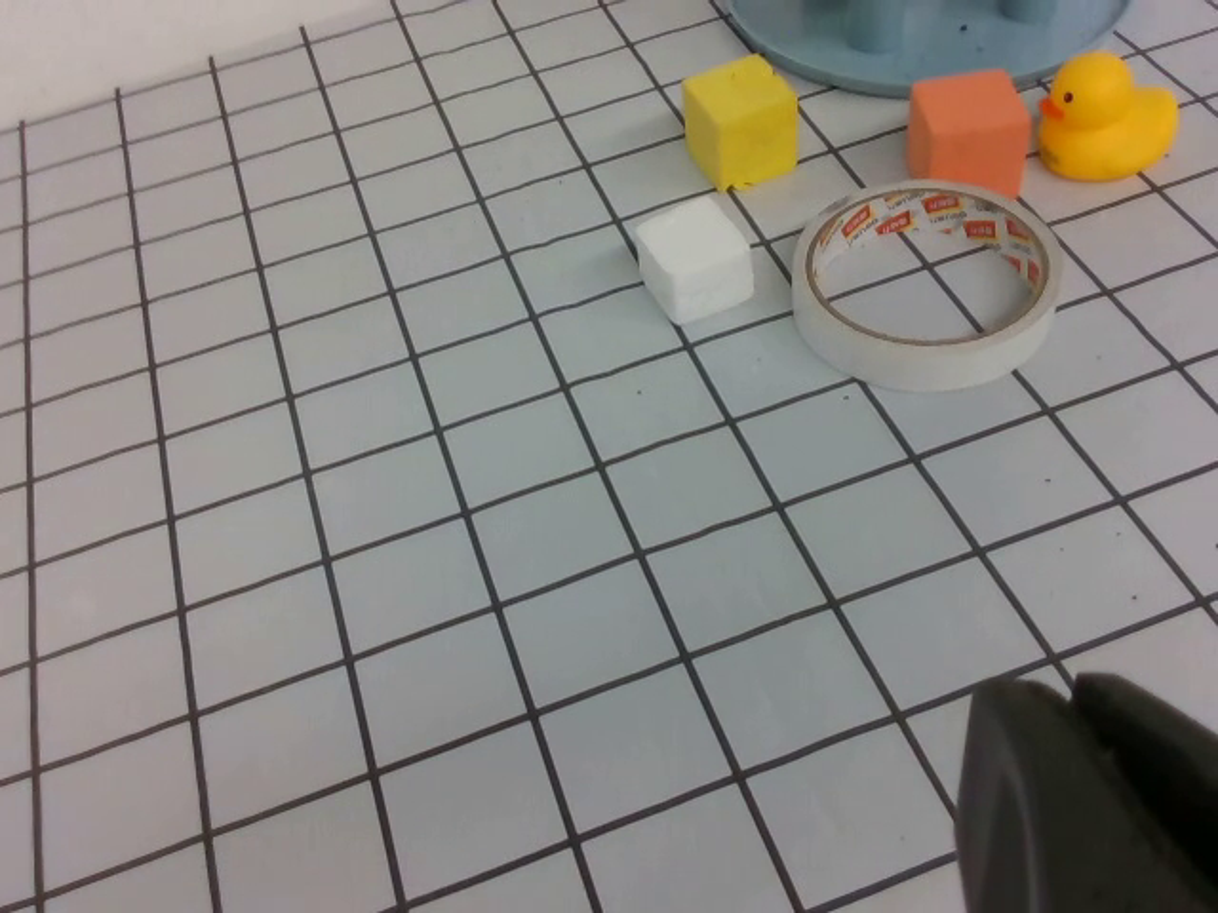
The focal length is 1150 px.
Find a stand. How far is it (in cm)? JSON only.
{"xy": [895, 73], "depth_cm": 50.9}
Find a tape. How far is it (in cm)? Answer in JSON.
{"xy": [922, 282], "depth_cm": 42.9}
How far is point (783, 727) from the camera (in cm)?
32.5
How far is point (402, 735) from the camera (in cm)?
33.7
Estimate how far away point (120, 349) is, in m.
0.46
